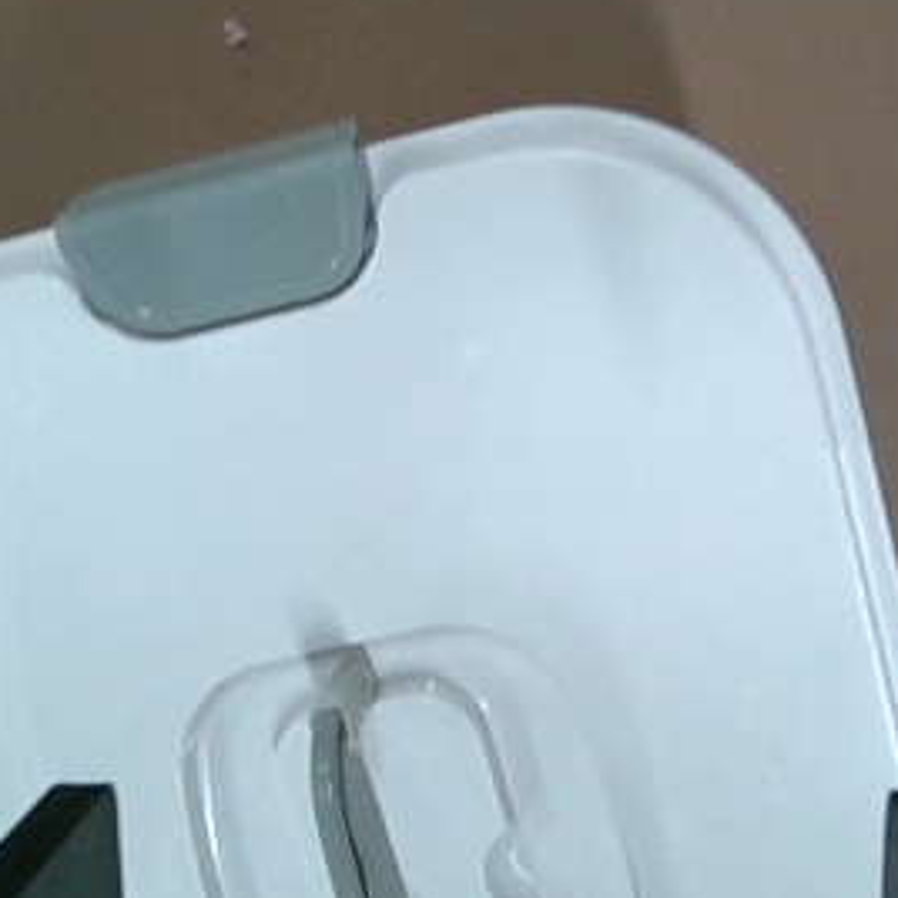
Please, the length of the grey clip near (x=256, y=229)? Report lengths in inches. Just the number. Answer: 2.5
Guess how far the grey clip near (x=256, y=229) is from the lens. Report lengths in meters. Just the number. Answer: 0.255
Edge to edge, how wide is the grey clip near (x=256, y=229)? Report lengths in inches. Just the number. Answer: 1.3
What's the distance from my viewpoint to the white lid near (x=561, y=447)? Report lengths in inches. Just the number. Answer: 10.4
